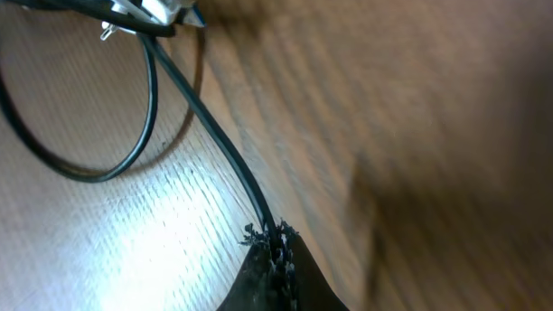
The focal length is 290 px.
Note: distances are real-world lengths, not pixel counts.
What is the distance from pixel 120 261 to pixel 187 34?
0.437ft

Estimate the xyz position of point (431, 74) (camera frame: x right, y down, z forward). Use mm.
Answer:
(74, -39, 141)

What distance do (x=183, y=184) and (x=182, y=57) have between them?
0.231ft

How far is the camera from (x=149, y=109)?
161 mm

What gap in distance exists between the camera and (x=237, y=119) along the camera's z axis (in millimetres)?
155

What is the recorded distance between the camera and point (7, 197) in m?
0.18

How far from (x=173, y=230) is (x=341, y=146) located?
10.0cm

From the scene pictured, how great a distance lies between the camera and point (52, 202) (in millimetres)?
172

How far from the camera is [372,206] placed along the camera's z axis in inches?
5.64

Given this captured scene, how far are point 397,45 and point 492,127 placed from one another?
58 mm

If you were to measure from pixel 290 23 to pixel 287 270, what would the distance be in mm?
125

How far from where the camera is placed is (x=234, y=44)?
15.7 centimetres

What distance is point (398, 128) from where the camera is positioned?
0.468ft

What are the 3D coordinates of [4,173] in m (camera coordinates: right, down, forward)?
(-0.170, 0.011, 0.179)

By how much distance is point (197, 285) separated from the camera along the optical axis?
6.14 inches

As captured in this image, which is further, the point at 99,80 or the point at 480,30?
the point at 99,80

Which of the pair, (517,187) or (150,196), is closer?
(517,187)

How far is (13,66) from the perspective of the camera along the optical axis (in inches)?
7.07

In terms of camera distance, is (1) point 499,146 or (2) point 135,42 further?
(2) point 135,42

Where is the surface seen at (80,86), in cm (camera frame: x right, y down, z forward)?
(-11.7, -4.1, 17.1)

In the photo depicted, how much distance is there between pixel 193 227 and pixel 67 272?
8.6 centimetres
